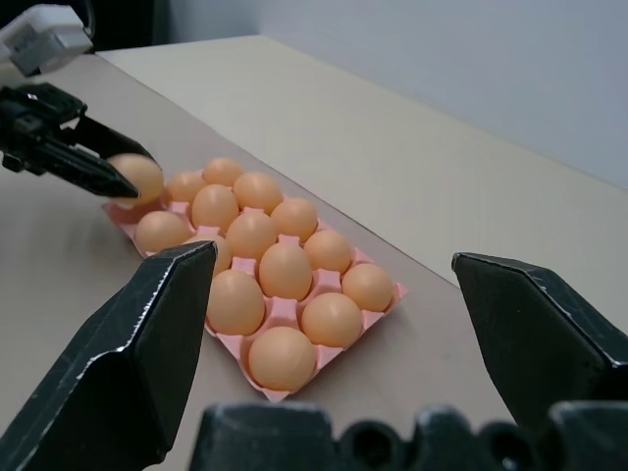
The real-world distance between the point at column 284, row 177 and the point at column 367, row 323 is approximately 24 cm.
In this image, the depth of the point at column 280, row 331 is roughly 24 cm.
Seen from the camera, of the point at column 367, row 323 and the point at column 74, row 369 the further one is the point at column 367, row 323.
